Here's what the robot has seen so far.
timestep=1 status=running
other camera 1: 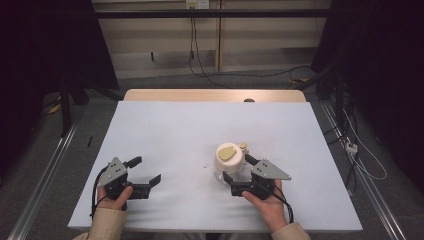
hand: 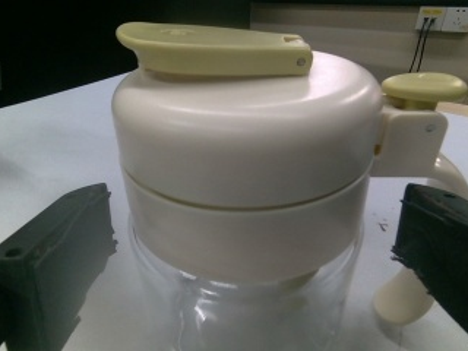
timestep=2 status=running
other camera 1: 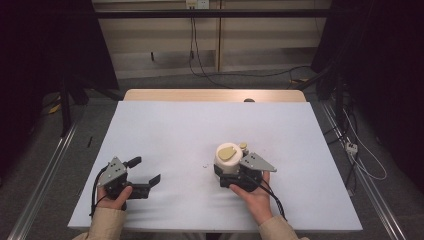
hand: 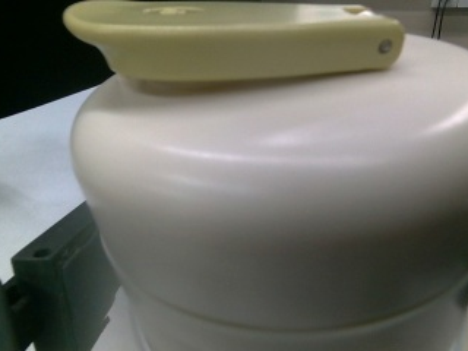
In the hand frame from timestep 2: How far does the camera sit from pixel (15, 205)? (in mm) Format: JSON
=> {"answer_mm": 244}
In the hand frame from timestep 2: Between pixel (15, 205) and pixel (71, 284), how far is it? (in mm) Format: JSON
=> {"answer_mm": 223}
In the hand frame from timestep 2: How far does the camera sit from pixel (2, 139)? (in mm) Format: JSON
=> {"answer_mm": 352}
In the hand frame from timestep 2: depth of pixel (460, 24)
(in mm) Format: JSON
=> {"answer_mm": 1095}
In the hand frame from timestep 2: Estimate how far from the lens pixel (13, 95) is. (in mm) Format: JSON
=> {"answer_mm": 770}
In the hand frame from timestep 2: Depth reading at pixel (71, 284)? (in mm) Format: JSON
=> {"answer_mm": 63}
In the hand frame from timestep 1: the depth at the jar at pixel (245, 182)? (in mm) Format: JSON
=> {"answer_mm": 71}
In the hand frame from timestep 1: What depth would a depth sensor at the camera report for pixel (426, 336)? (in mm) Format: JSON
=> {"answer_mm": 143}
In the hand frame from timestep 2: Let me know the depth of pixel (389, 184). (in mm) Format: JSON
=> {"answer_mm": 44}
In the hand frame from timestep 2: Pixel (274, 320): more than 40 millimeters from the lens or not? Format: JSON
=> {"answer": true}
